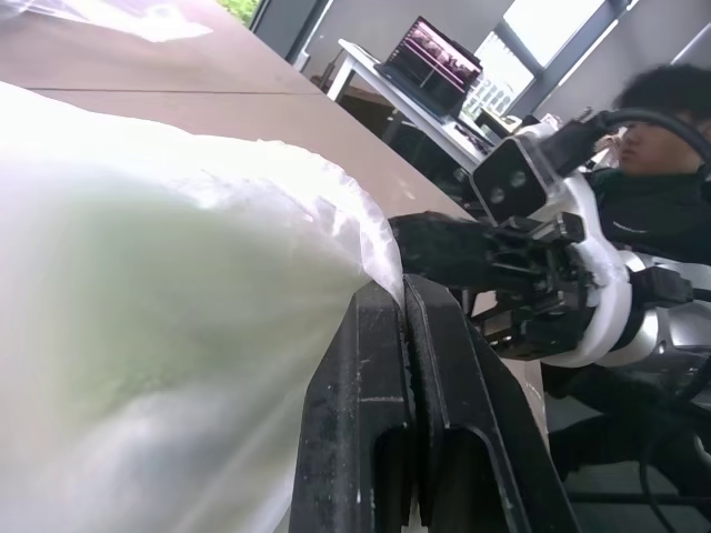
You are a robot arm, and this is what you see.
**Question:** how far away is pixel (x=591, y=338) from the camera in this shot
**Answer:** Seen from the camera, pixel (x=591, y=338) lies at a depth of 18.7 cm.

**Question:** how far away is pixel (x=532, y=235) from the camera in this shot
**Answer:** Seen from the camera, pixel (x=532, y=235) lies at a depth of 17.9 cm.

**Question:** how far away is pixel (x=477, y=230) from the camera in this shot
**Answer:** Seen from the camera, pixel (x=477, y=230) lies at a depth of 16.7 cm.

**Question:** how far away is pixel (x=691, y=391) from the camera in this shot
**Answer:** Seen from the camera, pixel (x=691, y=391) lies at a depth of 23.8 cm.

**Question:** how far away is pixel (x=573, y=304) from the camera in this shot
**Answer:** Seen from the camera, pixel (x=573, y=304) lies at a depth of 18.0 cm.

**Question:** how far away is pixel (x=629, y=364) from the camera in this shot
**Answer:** Seen from the camera, pixel (x=629, y=364) lies at a depth of 22.0 cm.

